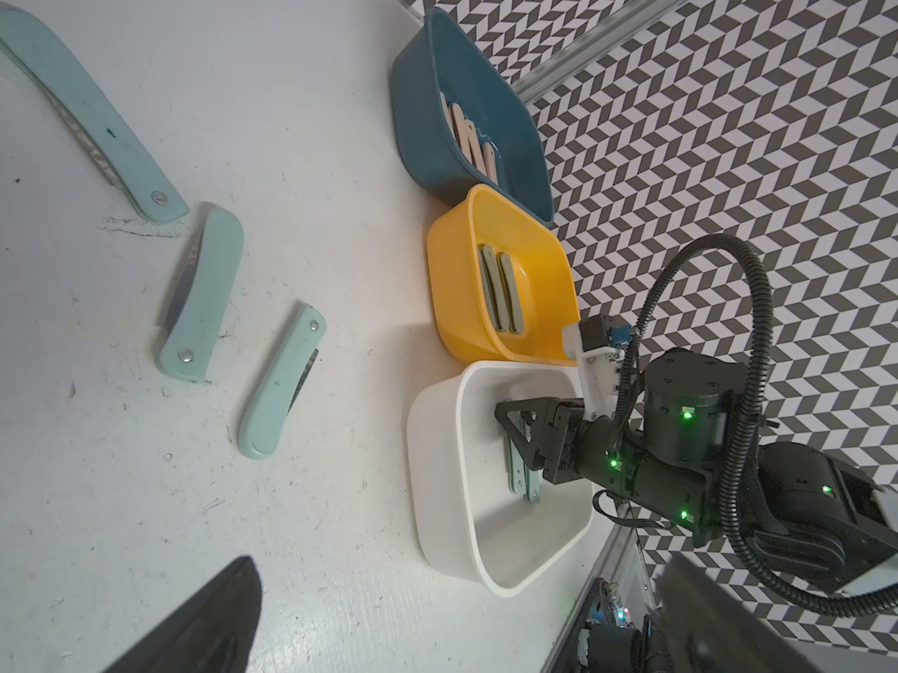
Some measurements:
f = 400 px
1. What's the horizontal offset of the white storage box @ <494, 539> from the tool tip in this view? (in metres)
right: 0.050
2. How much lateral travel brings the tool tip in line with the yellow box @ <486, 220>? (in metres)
right: 0.051
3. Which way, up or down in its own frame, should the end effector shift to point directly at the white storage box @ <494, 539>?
down
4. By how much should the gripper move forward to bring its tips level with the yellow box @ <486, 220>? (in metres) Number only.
0.413
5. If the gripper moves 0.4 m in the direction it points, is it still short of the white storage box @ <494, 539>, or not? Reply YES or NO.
NO.
